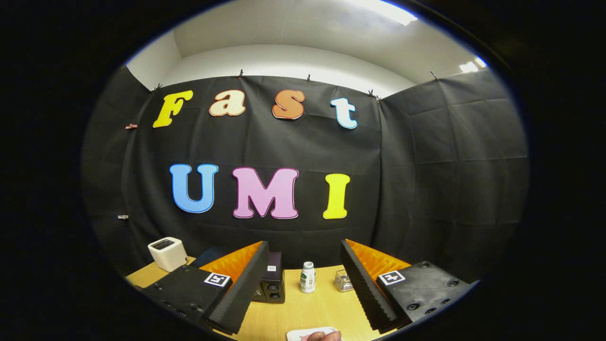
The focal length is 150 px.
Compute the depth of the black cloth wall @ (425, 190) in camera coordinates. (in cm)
Around 71.3 cm.

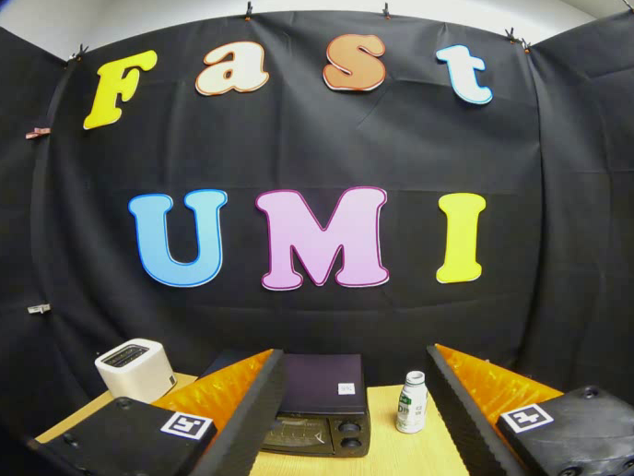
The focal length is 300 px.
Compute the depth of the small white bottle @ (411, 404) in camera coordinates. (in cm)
Around 48.8 cm.

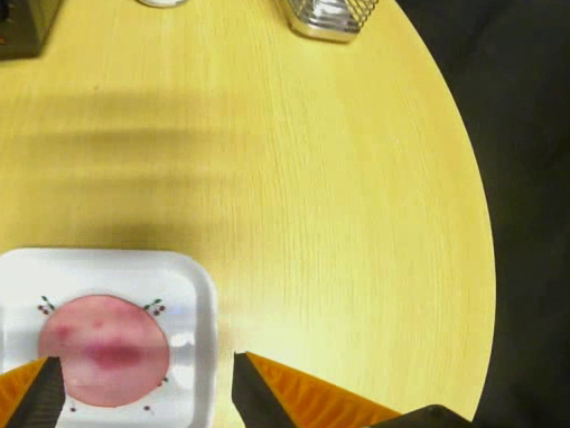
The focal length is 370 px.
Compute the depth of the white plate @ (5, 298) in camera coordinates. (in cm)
Around 18.4 cm.

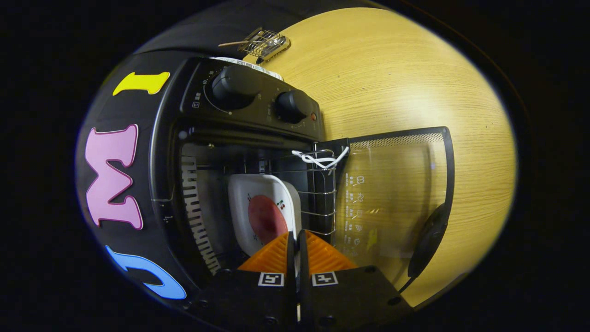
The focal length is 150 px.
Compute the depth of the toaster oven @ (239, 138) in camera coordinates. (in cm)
Around 10.5 cm.

